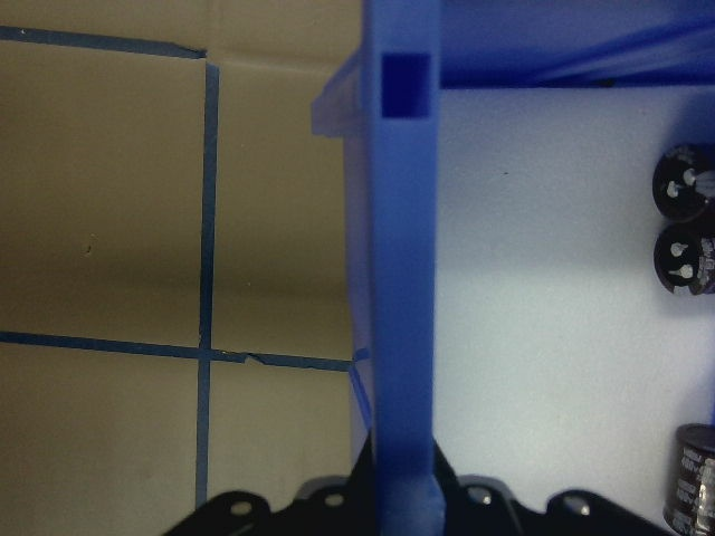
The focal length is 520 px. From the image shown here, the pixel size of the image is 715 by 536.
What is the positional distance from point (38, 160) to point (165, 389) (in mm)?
210

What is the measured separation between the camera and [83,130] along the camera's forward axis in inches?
15.62

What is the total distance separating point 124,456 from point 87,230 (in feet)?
0.66

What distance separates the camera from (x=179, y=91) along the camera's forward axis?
1.288ft

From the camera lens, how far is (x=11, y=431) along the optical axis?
1.467 feet

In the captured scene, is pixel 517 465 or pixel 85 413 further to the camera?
pixel 85 413

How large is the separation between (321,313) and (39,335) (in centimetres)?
23.6

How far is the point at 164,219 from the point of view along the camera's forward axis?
412mm

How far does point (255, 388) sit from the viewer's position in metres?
0.44

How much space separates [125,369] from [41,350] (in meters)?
0.07

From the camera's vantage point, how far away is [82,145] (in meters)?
0.40

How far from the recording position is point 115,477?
1.503 feet

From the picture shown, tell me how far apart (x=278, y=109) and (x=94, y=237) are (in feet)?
0.59

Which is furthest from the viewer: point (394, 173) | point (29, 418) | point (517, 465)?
point (29, 418)

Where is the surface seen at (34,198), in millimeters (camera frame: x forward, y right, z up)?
(406, -259, 55)

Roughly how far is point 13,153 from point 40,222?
5.6 cm

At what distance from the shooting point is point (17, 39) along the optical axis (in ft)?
1.25

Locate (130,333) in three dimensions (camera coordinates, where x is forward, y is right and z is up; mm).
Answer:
(431, -194, -55)

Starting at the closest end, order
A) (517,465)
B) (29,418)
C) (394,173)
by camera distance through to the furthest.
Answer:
(394,173), (517,465), (29,418)

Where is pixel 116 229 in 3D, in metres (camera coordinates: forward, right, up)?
(0.413, -0.196, 0.030)

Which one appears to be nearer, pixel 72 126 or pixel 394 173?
pixel 394 173

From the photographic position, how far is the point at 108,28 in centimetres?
38.2
